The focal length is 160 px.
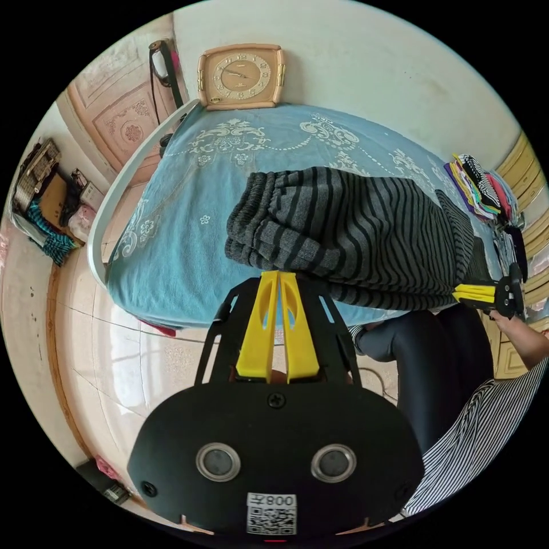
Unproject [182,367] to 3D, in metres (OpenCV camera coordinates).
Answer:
(-0.601, 0.571, 0.841)

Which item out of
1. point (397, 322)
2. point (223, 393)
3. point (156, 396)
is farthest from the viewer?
point (156, 396)

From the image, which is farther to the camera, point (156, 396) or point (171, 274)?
point (156, 396)

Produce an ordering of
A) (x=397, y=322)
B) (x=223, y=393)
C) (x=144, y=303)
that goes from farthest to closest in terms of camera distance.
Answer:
(x=397, y=322)
(x=144, y=303)
(x=223, y=393)

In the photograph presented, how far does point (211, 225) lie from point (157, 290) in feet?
0.66

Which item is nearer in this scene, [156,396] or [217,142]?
[217,142]

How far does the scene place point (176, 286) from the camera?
0.31 m

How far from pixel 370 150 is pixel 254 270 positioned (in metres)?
0.77

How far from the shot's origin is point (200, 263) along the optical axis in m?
0.33

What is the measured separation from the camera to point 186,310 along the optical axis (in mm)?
312

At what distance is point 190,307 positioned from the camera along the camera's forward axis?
0.31 metres

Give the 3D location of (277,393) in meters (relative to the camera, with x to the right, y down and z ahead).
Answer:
(0.001, 0.042, 0.050)

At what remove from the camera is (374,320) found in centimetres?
34.6

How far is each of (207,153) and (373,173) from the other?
0.61 m

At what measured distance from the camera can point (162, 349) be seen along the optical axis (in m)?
0.86

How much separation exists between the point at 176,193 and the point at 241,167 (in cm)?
21.1

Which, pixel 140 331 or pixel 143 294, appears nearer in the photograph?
pixel 143 294

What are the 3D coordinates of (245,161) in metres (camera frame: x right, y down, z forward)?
(-0.096, -0.376, 0.431)

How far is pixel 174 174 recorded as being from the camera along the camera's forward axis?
401 mm

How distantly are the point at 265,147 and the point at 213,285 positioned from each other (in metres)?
0.50

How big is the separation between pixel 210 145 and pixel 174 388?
4.438 ft

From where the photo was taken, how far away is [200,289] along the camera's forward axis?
1.034 feet

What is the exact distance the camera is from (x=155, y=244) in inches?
13.16
